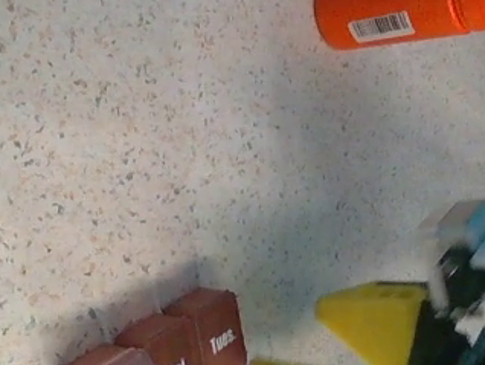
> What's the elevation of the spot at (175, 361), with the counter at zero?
0.023 m
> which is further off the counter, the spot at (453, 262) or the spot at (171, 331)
the spot at (453, 262)
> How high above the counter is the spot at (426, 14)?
0.074 m
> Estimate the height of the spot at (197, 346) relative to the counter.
0.023 m
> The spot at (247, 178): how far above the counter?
0.000 m
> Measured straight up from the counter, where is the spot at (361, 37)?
0.028 m
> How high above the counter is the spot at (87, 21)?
0.000 m
